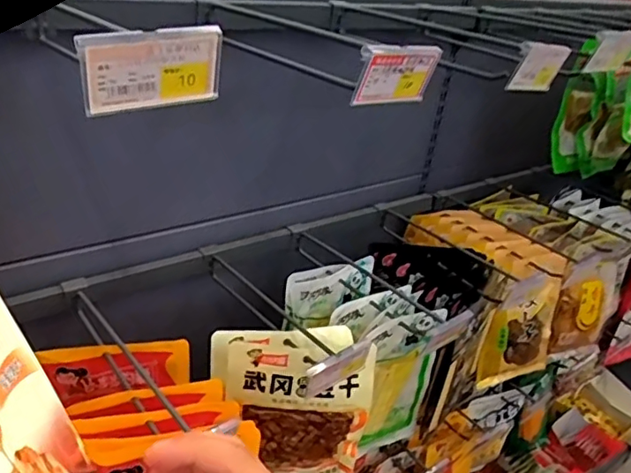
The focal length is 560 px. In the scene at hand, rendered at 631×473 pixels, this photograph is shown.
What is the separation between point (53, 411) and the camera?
0.301 meters

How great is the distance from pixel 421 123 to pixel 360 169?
0.427ft

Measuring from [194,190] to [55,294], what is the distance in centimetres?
21.0

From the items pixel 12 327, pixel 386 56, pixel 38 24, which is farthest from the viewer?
pixel 38 24

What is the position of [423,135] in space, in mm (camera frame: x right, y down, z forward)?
(179, -168, 939)

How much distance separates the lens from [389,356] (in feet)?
2.455

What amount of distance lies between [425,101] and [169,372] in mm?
567

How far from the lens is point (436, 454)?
0.963 m

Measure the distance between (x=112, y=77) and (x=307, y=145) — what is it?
1.643 ft

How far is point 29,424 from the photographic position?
276mm

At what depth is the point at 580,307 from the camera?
1.007 m

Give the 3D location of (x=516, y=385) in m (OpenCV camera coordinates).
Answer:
(0.372, 0.275, 1.042)

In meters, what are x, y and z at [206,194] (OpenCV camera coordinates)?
(-0.145, -0.056, 0.746)

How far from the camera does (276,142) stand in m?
0.770

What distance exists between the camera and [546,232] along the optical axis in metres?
1.018

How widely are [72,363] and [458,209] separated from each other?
0.678m

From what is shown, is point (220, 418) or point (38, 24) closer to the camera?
point (38, 24)

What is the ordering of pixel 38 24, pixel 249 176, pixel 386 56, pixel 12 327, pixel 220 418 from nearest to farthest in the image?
pixel 12 327
pixel 386 56
pixel 38 24
pixel 220 418
pixel 249 176

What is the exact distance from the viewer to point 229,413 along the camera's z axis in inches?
22.62

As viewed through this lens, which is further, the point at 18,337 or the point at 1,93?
the point at 1,93

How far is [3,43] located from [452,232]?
72.9cm

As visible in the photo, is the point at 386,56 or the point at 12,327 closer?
the point at 12,327

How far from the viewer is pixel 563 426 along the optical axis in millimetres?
1527
